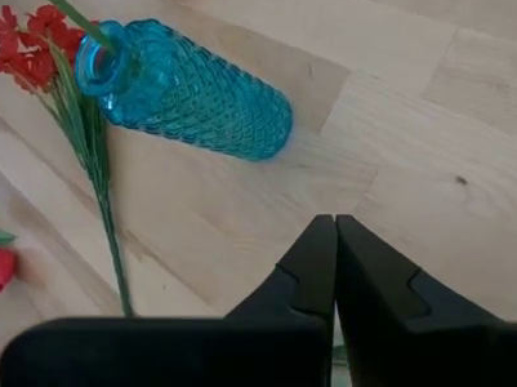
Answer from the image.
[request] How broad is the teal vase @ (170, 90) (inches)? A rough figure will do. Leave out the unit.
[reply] 2
